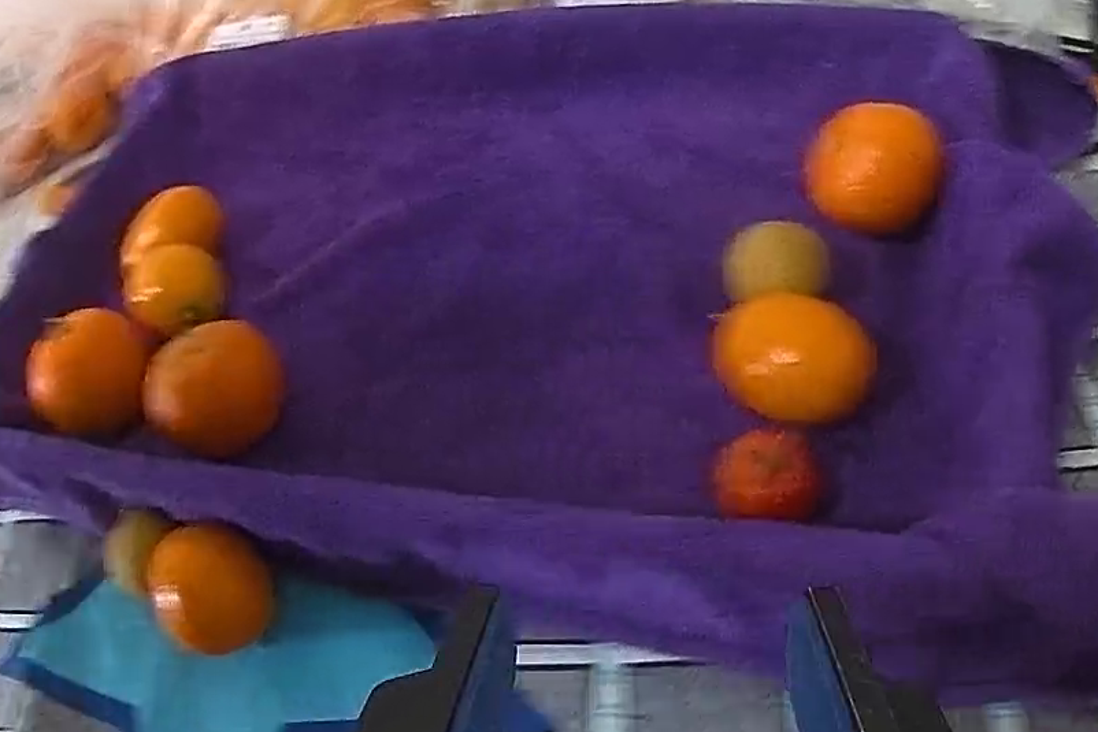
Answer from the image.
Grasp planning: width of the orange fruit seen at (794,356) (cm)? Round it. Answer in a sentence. The orange fruit seen at (794,356) has a width of 4 cm.
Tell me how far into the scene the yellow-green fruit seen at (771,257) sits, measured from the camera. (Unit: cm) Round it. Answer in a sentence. The distance between the lens and the yellow-green fruit seen at (771,257) is 21 cm.
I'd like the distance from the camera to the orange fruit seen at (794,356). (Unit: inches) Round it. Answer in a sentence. The orange fruit seen at (794,356) is at a depth of 7 in.
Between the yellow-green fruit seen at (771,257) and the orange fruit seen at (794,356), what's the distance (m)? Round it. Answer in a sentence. The segment joining the yellow-green fruit seen at (771,257) and the orange fruit seen at (794,356) has a length of 0.03 m.
